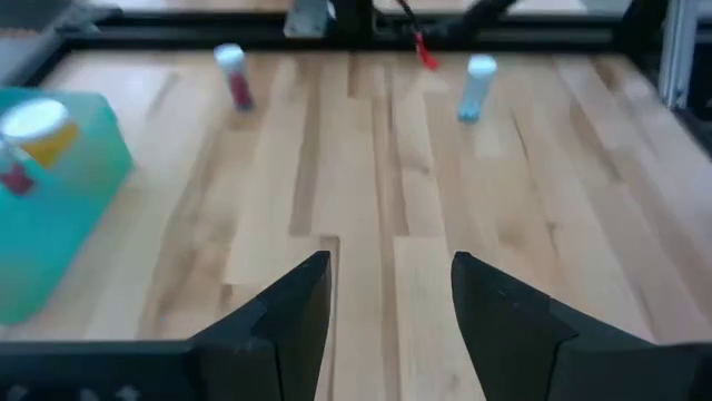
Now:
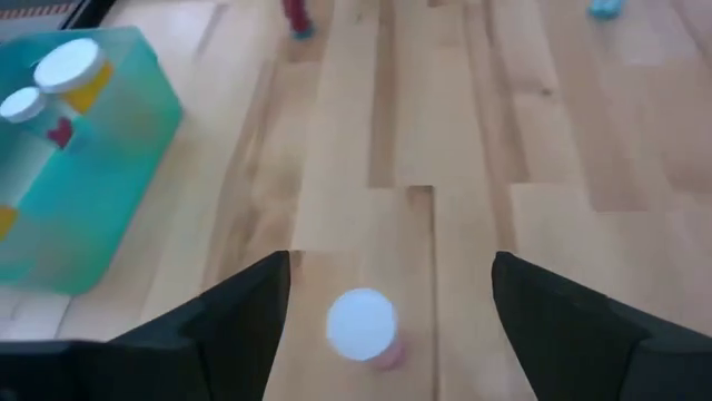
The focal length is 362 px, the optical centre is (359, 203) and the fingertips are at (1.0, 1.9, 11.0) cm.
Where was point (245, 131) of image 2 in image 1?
[189, 184]
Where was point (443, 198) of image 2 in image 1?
[345, 247]
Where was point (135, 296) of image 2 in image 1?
[75, 326]
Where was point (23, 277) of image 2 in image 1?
out of view
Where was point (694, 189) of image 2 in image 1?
[515, 244]
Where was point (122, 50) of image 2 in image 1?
[86, 113]
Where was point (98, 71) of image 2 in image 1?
[63, 129]
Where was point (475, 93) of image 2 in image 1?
[376, 167]
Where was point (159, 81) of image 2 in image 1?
[117, 140]
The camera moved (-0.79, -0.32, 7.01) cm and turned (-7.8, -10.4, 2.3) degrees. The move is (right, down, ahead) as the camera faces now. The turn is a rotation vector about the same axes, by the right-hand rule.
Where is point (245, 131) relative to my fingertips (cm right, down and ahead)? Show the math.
Match in image 1: (189, 184)
Lens distortion: small
Corrected for the turn = (189, 184) rotated by (7.8, 10.4, -2.3) degrees = (260, 142)
Shift in x = 260 − 245 = 15 px
Pixels from centre = 260 − 359 = -99 px
Depth = (focal length × move right − pixels from centre × move ahead) / shift = (362 × (-0.79) − (-99) × 7.01) / 15 = (-285.98 − (-693.99)) / 15 = 408.01 / 15 = 27.2 cm
Right of the camera = (x − centre x) × depth / focal length = (245 − 359) × 27.2 / 362 = -8.6 cm
Down from the camera = (y − centre y) × depth / focal length = (131 − 203) × 27.2 / 362 = -5.4 cm
Offset = (right, down, depth) − fingertips = (-8.6, -5.4, 27.2) − (1.0, 1.9, 11.0) = (-9.6, -7.3, 16.2) cm
Between the fingers? no
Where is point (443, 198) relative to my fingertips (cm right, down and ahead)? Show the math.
Match in image 1: (345, 247)
Lens distortion: small
Corrected for the turn = (345, 247) rotated by (7.8, 10.4, -2.3) degrees = (412, 197)
Shift in x = 412 − 443 = -31 px
Pixels from centre = 412 − 359 = 53 px
Depth = (focal length × move right − pixels from centre × move ahead) / shift = (362 × (-0.79) − 53 × 7.01) / (-31) = (-285.98 − 371.53) / (-31) = -657.51 / (-31) = 21.2 cm
Right of the camera = (x − centre x) × depth / focal length = (443 − 359) × 21.2 / 362 = 4.9 cm
Down from the camera = (y − centre y) × depth / focal length = (198 − 203) × 21.2 / 362 = -0.3 cm
Offset = (right, down, depth) − fingertips = (4.9, -0.3, 21.2) − (1.0, 1.9, 11.0) = (3.9, -2.2, 10.2) cm
Between the fingers? no
